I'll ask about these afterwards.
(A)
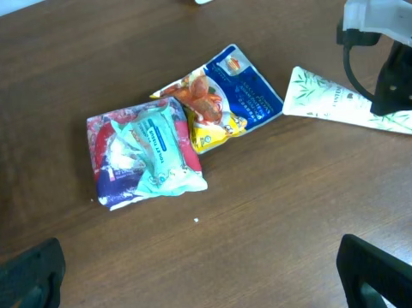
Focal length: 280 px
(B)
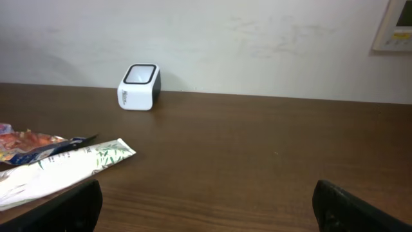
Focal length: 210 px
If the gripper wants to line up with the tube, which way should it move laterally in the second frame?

left

